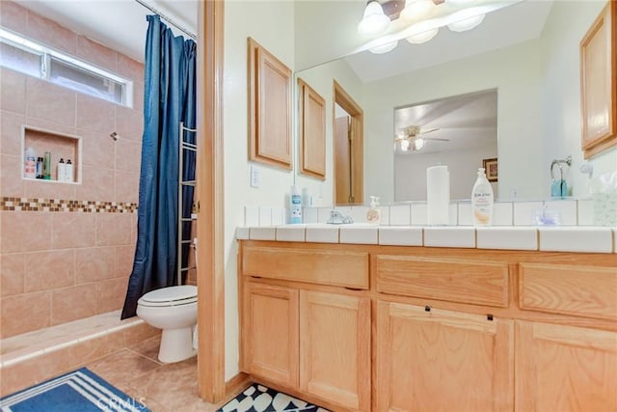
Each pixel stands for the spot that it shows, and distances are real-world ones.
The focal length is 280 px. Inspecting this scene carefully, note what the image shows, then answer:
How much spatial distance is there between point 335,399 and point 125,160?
2513 millimetres

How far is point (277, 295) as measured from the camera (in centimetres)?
128

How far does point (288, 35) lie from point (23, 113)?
1900mm

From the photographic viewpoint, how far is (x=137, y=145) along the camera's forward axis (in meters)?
2.61

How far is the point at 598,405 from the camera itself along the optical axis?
779mm

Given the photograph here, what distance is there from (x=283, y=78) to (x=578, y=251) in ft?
5.25

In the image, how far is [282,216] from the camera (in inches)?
67.1

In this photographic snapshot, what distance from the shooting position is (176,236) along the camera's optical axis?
230 cm

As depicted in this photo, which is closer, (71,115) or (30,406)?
(30,406)

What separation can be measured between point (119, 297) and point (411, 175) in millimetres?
2565

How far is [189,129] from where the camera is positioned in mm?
2350

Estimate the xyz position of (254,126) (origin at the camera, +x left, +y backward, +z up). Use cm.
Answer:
(28, -148, 41)

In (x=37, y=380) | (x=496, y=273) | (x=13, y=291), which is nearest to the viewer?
(x=496, y=273)

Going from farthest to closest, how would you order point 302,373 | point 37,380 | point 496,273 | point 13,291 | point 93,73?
point 93,73 → point 13,291 → point 37,380 → point 302,373 → point 496,273

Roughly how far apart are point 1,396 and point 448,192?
2349 mm

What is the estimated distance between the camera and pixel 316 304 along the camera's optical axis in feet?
3.91

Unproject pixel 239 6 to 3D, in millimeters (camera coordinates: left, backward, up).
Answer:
(346, -1426, 1001)

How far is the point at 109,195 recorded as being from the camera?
2.42 meters

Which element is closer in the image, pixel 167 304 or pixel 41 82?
pixel 167 304

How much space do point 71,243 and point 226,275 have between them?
1.68 m

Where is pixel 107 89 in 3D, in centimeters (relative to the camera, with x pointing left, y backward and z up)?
(176, -249, 102)

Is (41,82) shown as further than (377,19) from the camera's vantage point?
Yes

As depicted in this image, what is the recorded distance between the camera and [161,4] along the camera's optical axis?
1.99 m
